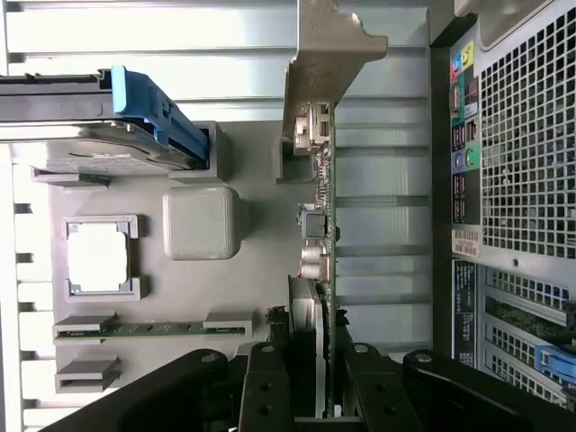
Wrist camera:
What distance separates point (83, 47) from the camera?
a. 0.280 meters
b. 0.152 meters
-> a
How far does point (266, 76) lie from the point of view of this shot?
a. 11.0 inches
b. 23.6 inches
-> a
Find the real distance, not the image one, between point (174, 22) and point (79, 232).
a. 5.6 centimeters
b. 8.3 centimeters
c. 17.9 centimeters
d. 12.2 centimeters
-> c
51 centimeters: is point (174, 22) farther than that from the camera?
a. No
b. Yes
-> a
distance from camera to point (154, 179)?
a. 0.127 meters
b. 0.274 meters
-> b
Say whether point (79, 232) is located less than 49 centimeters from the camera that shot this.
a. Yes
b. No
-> a
